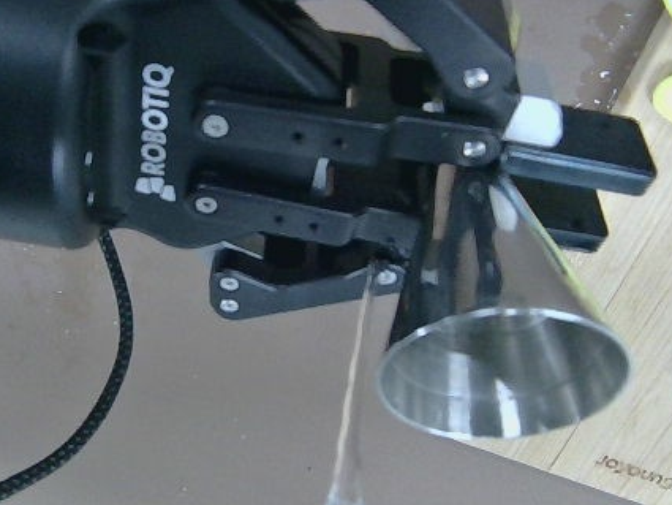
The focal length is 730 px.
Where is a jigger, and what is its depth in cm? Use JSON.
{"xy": [502, 350], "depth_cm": 16.1}
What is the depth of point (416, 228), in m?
0.184
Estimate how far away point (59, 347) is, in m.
0.520
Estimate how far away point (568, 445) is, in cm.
44.4
